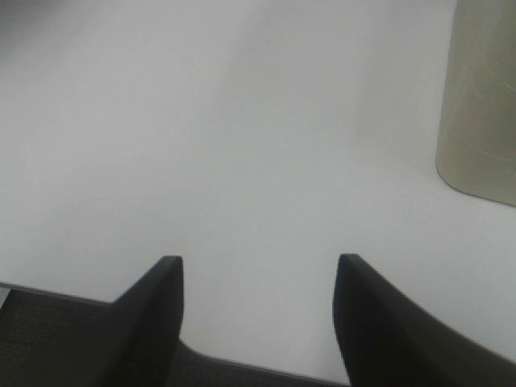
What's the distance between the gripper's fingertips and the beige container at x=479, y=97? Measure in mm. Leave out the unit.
261
